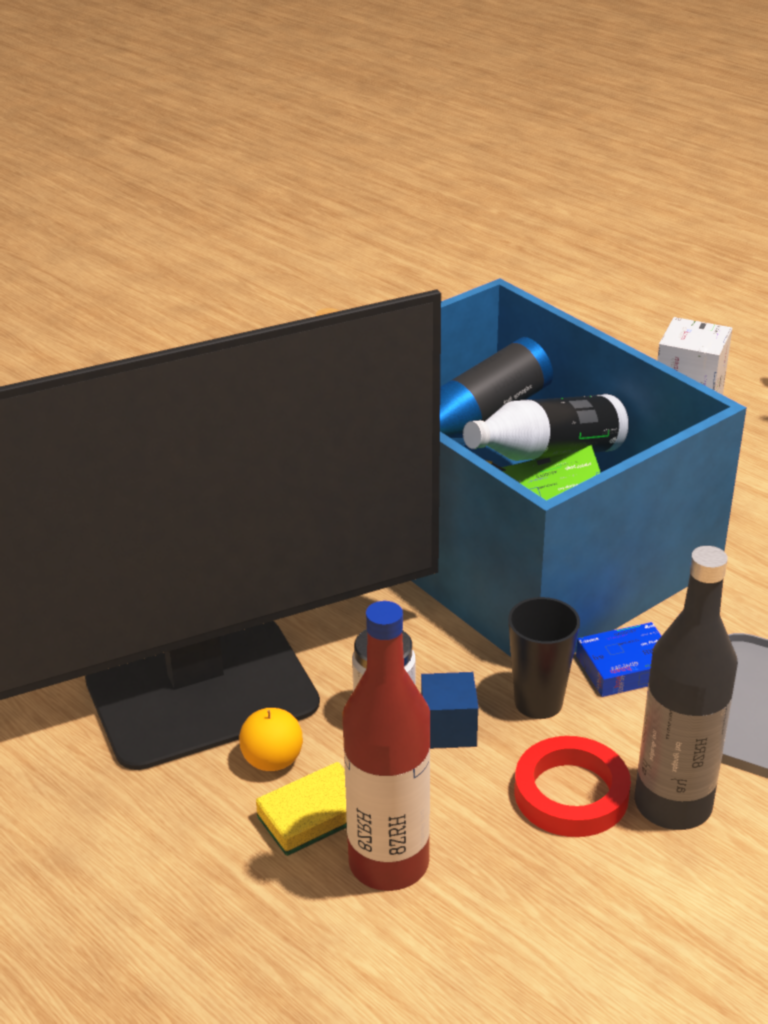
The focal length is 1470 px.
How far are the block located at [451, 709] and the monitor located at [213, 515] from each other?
It's about 30cm.

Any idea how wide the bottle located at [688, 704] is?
Just about 7cm.

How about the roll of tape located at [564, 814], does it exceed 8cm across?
yep

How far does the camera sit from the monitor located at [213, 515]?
144cm.

